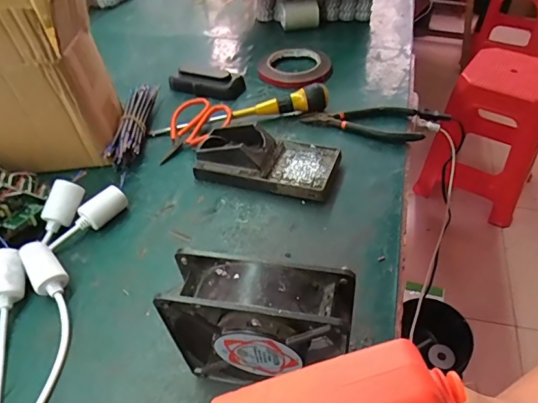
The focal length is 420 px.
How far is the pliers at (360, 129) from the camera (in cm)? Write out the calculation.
Opposite edges: (306, 114), (419, 141)
True size across the line of sight ≈ 15.3 cm
Size in pixels = sqrt((419 - 306)^2 + (141 - 114)^2) = 116 px
Distance = focal length * true size / size in pixels = 420 * 15.3 / 116 = 55.4 cm
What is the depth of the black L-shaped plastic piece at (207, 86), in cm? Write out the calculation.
Opposite edges: (169, 76), (245, 89)
True size across the line of sight ≈ 11.3 cm
Size in pixels = sqrt((245 - 169)^2 + (89 - 76)^2) = 77 px
Distance = focal length * true size / size in pixels = 420 * 11.3 / 77 = 61.6 cm
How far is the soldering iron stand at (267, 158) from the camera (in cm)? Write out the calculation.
Opposite edges: (196, 148), (335, 175)
True size across the line of sight ≈ 16.4 cm
Size in pixels = sqrt((335 - 196)^2 + (175 - 148)^2) = 142 px
Distance = focal length * true size / size in pixels = 420 * 16.4 / 142 = 48.5 cm
